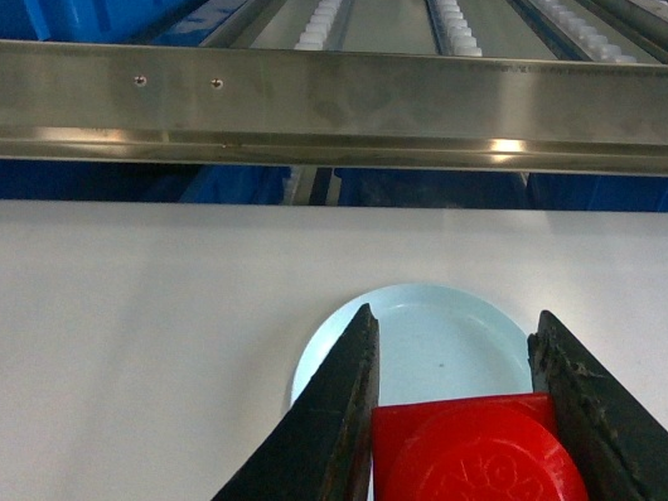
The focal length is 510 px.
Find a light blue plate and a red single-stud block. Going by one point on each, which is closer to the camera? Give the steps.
Light blue plate: pixel (448, 346), depth ≈ 39.9 cm
Red single-stud block: pixel (470, 449), depth ≈ 6.9 cm
Comparison: 6.9 < 39.9
Closer to the camera: red single-stud block
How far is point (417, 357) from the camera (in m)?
0.391
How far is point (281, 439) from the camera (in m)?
0.066
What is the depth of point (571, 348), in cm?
8.4
